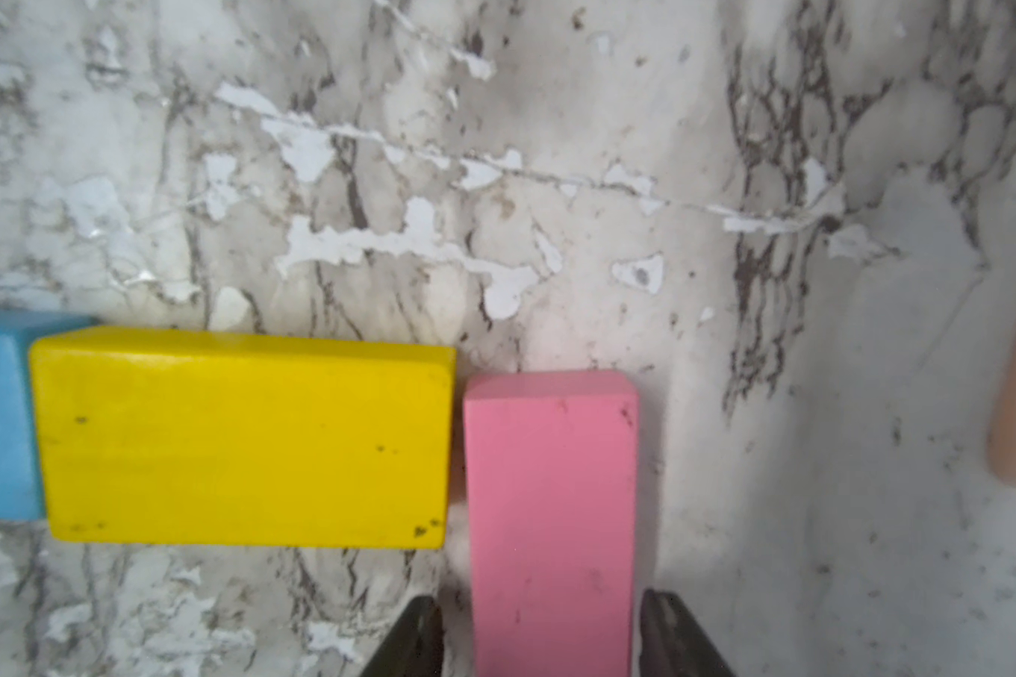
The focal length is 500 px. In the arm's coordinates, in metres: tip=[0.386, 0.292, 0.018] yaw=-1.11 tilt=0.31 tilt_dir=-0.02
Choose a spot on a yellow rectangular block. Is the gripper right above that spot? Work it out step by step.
Yellow rectangular block: at (243, 434)
Going straight down, the gripper lands at: (533, 629)
Offset right in the picture ≈ -0.046 m
Offset up in the picture ≈ 0.041 m
Picture right, in the arm's axes = (cos(yaw), sin(yaw)) = (cos(-1.11), sin(-1.11)) = (0.445, -0.896)
Picture up, in the arm's axes = (-sin(yaw), cos(yaw)) = (0.896, 0.445)
Move = offset right · picture right + offset up · picture up = -0.046 · (0.445, -0.896) + 0.041 · (0.896, 0.445) = (0.016, 0.059) m
Goal = tip + move = (0.386, 0.292) + (0.016, 0.059) = (0.402, 0.351) m
Length of the move = √(0.016² + 0.059²) = 0.061 m
Lined up (within 0.02 m)? 0.061 ≥ 0.02, so no
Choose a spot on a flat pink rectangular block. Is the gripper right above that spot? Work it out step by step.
Flat pink rectangular block: at (552, 519)
Going straight down, the gripper lands at: (533, 629)
Offset right in the picture ≈ 0.001 m
Offset up in the picture ≈ 0.025 m
Picture right, in the arm's axes = (cos(yaw), sin(yaw)) = (cos(-1.11), sin(-1.11)) = (0.445, -0.896)
Picture up, in the arm's axes = (-sin(yaw), cos(yaw)) = (0.896, 0.445)
Move = offset right · picture right + offset up · picture up = 0.001 · (0.445, -0.896) + 0.025 · (0.896, 0.445) = (0.023, 0.010) m
Goal = tip + move = (0.386, 0.292) + (0.023, 0.010) = (0.409, 0.302) m
Length of the move = √(0.023² + 0.010²) = 0.025 m
Lined up (within 0.02 m)? 0.025 ≥ 0.02, so no
